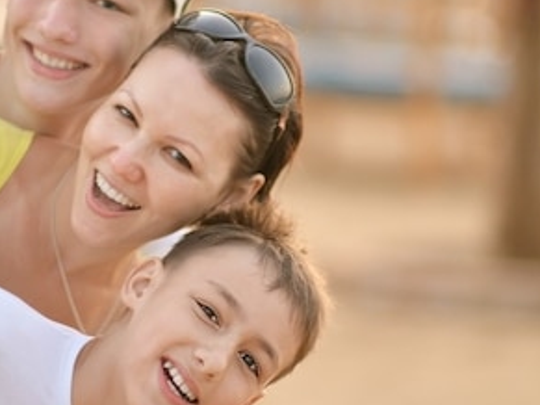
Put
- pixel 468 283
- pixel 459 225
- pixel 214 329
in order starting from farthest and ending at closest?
pixel 459 225 → pixel 468 283 → pixel 214 329

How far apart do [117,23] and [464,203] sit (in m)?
12.3

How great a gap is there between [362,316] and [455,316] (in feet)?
1.98

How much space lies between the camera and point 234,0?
30.0 m

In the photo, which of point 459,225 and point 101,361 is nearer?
point 101,361

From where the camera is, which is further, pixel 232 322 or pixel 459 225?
pixel 459 225

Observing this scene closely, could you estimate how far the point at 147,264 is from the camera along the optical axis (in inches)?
92.5

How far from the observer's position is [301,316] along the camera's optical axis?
231 centimetres

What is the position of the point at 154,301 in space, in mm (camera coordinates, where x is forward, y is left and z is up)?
(2269, 180, -156)

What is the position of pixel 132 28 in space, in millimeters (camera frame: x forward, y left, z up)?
(2590, 246, 311)

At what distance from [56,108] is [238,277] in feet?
1.77

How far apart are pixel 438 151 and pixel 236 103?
580 inches

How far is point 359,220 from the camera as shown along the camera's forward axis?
13223 mm

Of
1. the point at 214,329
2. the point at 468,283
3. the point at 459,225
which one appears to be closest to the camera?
the point at 214,329

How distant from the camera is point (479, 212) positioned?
14199 millimetres

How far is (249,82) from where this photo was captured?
2.35 m

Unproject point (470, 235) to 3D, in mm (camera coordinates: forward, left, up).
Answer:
(12505, -1712, -277)

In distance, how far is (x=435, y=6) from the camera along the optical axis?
1589 cm

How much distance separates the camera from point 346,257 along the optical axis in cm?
1108

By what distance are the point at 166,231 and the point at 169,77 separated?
27cm

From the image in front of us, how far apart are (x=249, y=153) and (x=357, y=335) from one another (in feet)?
22.1

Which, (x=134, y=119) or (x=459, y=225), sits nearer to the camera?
(x=134, y=119)

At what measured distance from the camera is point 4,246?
243 cm
